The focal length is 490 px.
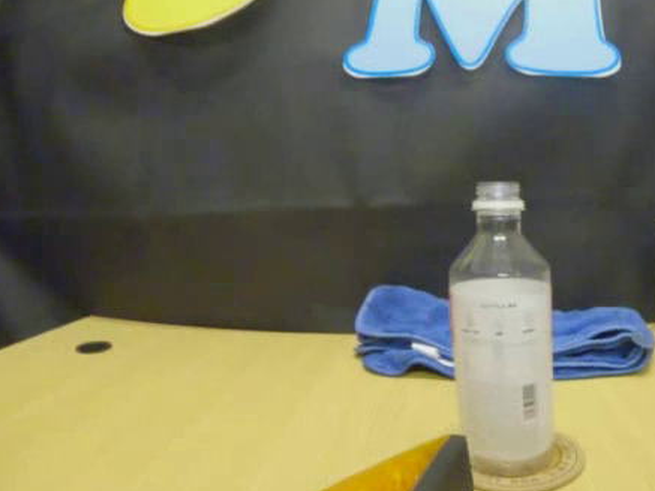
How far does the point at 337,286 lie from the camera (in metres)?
0.650

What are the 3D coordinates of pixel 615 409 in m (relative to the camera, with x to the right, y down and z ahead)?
(0.224, 0.162, 0.323)

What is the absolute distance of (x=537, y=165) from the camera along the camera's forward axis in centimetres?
54.9

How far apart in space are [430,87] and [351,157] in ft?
0.474

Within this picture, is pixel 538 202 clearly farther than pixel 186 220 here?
No

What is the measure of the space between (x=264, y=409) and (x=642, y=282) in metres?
0.499

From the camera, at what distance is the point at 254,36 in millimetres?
657

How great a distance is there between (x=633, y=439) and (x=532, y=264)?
0.603 ft

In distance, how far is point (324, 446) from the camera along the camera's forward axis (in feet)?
1.170

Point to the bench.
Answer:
(182, 433)

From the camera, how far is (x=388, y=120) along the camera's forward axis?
0.601m

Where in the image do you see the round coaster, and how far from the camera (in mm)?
(552,469), 259 mm

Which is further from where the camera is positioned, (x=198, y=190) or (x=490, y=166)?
(x=198, y=190)

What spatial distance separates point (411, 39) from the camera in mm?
582

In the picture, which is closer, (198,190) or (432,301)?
(432,301)

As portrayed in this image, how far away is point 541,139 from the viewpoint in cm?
54.4

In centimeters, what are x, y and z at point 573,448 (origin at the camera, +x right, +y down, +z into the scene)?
(15.5, 16.6, 27.5)

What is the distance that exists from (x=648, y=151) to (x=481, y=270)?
0.437 meters

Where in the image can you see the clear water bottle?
(502, 342)

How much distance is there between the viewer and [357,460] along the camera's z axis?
12.95 inches
